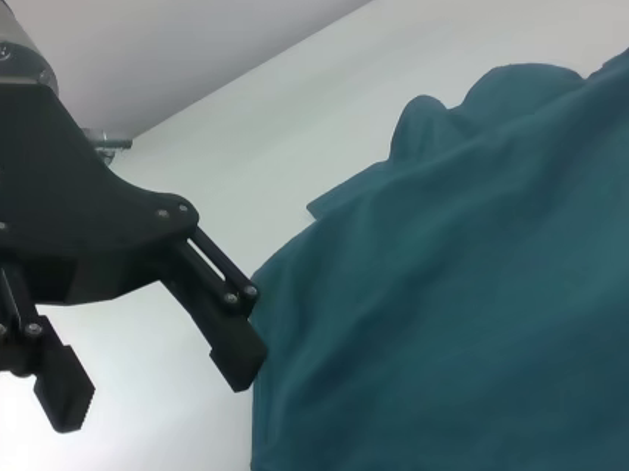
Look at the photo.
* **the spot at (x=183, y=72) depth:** 31 in.
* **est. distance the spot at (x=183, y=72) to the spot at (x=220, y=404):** 17 in.
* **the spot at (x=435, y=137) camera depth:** 22 in.
